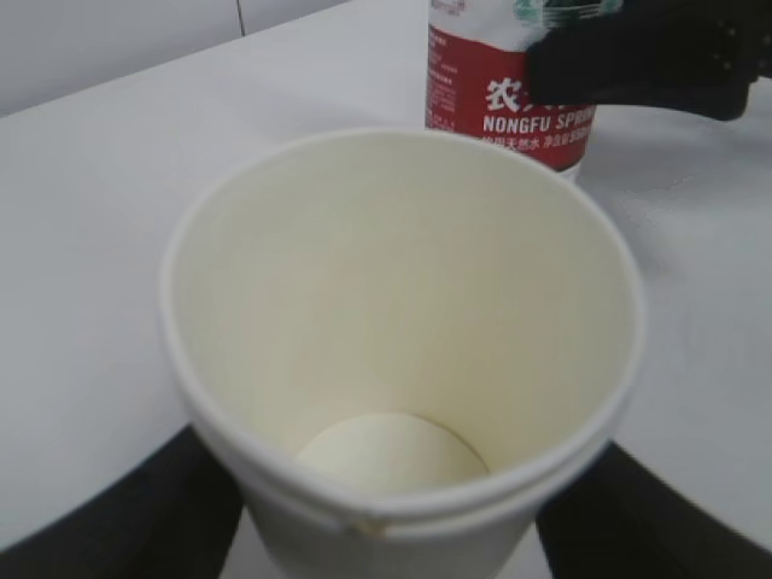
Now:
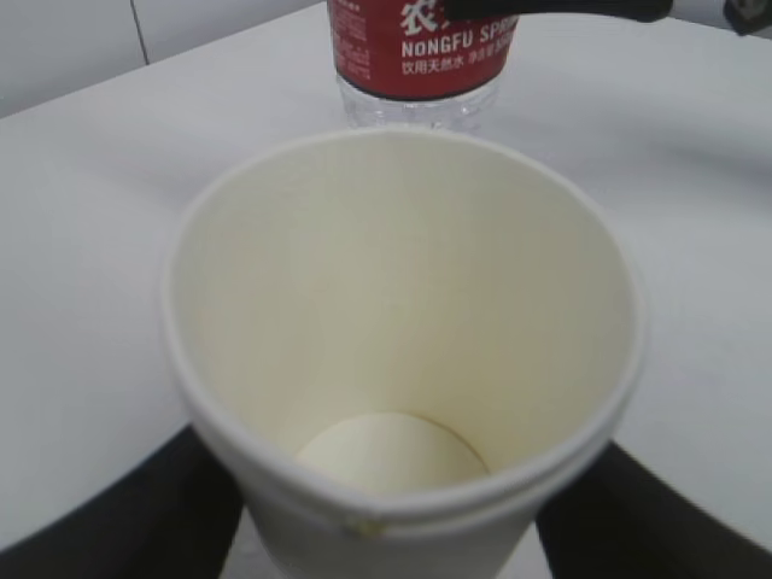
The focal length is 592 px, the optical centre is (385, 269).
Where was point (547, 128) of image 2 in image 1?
hidden
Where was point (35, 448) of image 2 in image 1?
[121, 365]
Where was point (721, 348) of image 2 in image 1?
out of view
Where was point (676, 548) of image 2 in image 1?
on the gripper
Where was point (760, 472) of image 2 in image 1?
out of view
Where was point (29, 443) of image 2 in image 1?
[116, 360]
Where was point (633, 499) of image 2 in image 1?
on the gripper
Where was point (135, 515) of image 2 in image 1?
on the gripper
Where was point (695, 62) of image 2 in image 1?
out of view
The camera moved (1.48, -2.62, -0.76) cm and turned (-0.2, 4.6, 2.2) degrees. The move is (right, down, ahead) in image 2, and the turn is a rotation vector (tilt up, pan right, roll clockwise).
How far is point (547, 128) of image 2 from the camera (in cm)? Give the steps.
Match in image 1: hidden, so can't triangulate
Depth by eye: about 40.9 cm
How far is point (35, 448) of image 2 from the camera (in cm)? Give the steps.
Match in image 1: (121, 365)
Lens distortion: small
With the camera's turn undone = (121, 365) rotated by (0.2, -4.6, -2.2) degrees = (66, 378)
Parallax in y = 378 - 448 = -70 px
Pixels from centre = 378 - 269 = 109 px
Depth = (focal length * move down - pixels from centre * move ahead) / parallax = (592 * (-2.62) - 109 * (-0.76)) / (-70) = (-1551.04 - (-82.84)) / (-70) = -1468.2 / (-70) = 21.0 cm
